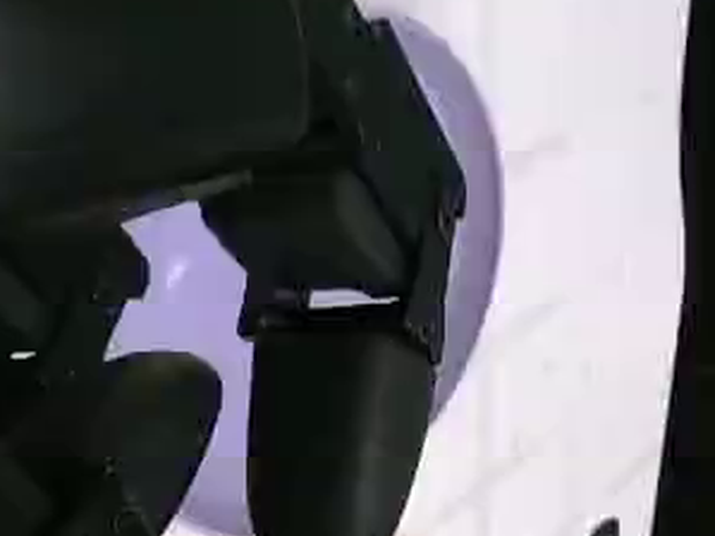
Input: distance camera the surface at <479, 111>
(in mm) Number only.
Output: 382
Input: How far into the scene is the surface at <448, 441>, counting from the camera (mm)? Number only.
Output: 467
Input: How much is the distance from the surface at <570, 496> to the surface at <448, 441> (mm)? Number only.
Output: 154
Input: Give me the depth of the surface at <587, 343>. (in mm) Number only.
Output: 545
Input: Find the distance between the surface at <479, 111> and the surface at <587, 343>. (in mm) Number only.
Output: 212
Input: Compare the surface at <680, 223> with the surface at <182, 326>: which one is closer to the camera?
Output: surface at <182, 326>
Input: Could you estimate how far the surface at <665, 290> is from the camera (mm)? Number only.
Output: 606
